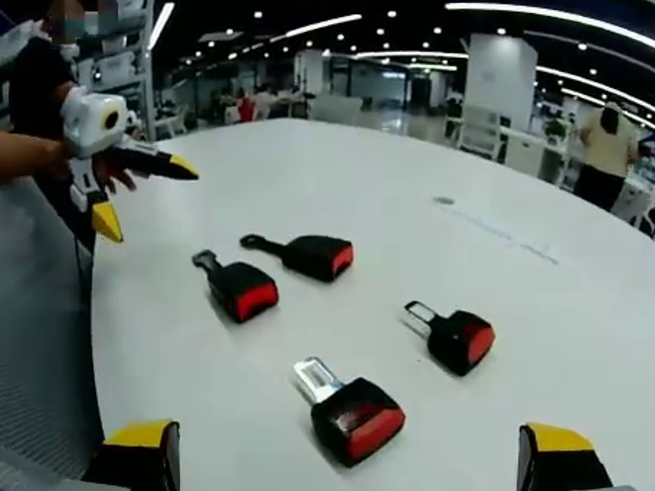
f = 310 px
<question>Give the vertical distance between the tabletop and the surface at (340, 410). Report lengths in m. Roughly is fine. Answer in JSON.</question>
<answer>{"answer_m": 0.03}</answer>
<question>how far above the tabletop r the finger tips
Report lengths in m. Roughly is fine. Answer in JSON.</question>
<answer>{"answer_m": 0.08}</answer>
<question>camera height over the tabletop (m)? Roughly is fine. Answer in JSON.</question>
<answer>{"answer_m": 0.20}</answer>
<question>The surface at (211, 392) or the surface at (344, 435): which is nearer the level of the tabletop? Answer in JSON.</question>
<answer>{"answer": "surface at (211, 392)"}</answer>
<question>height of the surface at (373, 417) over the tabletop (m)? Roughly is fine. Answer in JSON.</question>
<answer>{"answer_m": 0.03}</answer>
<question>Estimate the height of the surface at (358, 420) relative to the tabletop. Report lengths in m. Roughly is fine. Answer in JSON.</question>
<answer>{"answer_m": 0.03}</answer>
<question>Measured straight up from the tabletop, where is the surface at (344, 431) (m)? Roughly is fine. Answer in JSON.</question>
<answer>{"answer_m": 0.03}</answer>
